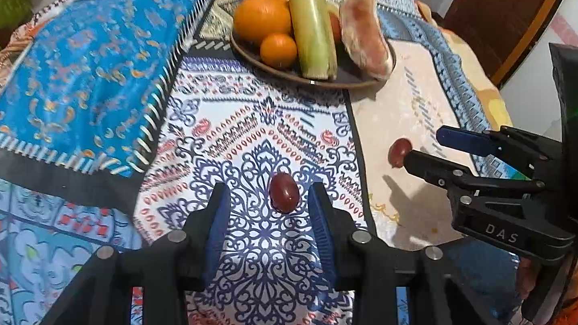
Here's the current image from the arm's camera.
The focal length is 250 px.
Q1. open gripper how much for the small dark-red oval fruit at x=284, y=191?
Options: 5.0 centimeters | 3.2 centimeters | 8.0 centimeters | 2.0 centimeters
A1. 2.0 centimeters

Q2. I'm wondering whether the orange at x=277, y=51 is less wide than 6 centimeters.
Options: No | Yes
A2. Yes

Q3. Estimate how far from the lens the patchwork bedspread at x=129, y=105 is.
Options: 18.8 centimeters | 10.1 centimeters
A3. 18.8 centimeters

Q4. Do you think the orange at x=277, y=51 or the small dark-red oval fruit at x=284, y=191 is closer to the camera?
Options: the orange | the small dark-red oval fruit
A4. the small dark-red oval fruit

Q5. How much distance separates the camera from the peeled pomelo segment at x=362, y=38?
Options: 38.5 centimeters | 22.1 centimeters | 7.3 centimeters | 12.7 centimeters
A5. 22.1 centimeters

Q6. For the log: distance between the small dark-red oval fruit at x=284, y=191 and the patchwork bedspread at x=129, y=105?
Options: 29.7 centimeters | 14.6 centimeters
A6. 14.6 centimeters

